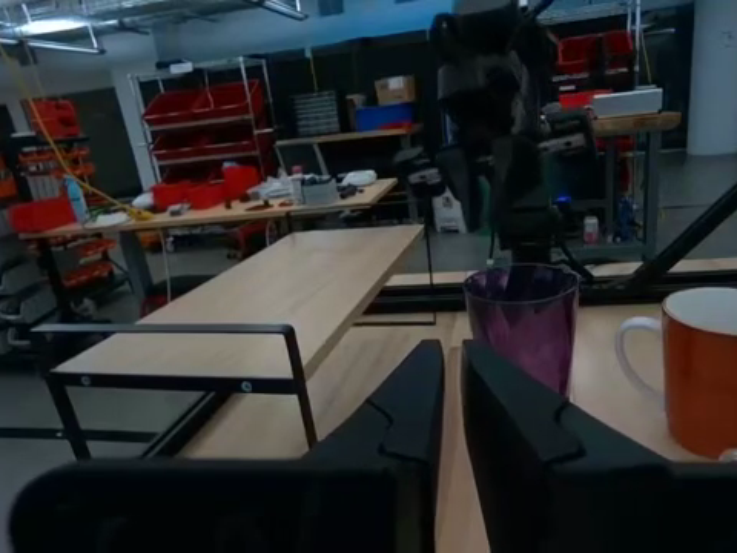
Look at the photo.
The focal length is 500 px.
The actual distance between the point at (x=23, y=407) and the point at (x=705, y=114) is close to 5.34m.
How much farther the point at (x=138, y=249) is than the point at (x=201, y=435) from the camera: 2.82m.
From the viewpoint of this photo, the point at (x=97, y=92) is 4.58m away.
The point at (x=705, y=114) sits 4.10m from the camera.
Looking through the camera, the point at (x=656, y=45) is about 4.08m away.
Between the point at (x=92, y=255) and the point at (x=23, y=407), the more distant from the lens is the point at (x=92, y=255).
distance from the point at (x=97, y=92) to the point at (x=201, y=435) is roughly 4.93m
